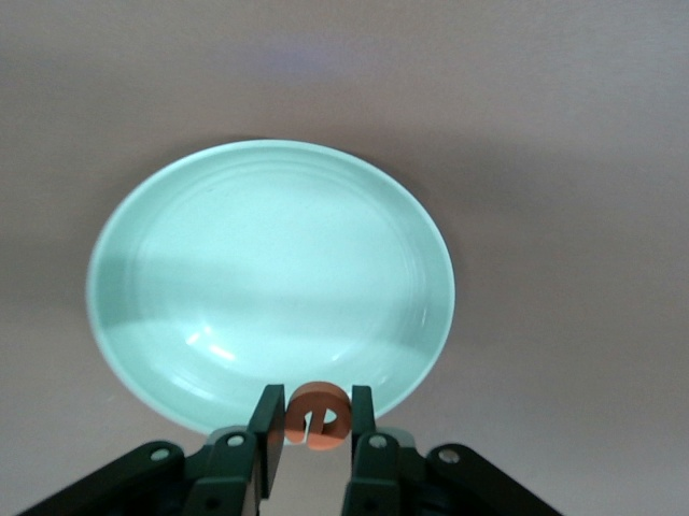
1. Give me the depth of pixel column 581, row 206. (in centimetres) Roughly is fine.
25
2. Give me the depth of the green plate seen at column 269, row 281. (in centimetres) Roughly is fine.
25
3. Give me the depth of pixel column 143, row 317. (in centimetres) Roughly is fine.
24
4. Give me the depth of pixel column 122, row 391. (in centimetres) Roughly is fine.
28
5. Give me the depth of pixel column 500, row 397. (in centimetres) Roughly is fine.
31
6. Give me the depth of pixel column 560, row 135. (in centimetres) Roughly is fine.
23
